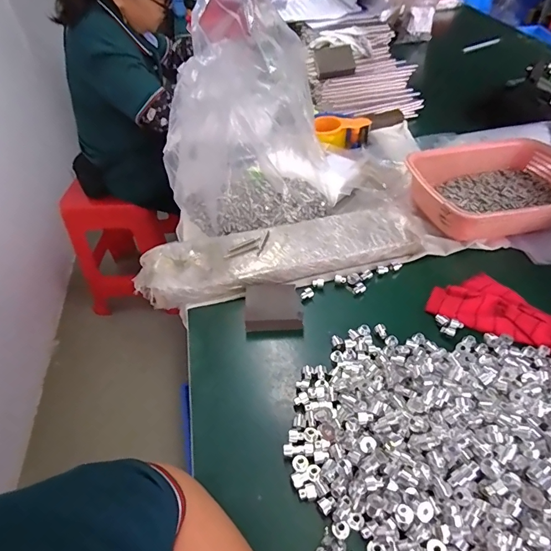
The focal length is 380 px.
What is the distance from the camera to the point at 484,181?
29.62 inches

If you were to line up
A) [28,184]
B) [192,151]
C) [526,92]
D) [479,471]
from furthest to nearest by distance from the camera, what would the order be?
[28,184] → [526,92] → [192,151] → [479,471]

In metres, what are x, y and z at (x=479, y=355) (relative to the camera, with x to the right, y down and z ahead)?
(0.267, 0.107, 0.494)

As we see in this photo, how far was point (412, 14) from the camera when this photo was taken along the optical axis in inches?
52.89

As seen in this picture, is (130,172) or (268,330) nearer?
(268,330)

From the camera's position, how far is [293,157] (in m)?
0.771

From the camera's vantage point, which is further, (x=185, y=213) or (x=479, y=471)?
(x=185, y=213)

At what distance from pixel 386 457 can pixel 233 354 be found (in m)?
0.236

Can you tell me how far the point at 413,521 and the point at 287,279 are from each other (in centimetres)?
36.1

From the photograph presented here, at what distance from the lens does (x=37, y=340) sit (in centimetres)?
121.4

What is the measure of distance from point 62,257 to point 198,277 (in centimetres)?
125.0

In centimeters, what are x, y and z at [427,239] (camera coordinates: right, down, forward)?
(25.6, -5.8, 65.4)

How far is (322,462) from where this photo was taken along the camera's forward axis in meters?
0.396

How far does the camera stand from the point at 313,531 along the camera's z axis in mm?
356

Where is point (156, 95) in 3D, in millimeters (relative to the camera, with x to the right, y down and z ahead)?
(-287, -430, 967)

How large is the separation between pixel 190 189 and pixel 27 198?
0.895 metres

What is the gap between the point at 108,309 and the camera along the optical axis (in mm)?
1491

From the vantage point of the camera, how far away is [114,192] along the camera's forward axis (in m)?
1.220

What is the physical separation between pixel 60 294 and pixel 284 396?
1302 millimetres

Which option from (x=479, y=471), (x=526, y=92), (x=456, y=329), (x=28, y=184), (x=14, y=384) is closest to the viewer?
(x=479, y=471)

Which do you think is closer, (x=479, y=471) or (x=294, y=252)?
(x=479, y=471)

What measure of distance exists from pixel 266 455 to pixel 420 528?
0.556 feet

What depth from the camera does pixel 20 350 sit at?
111.0 centimetres
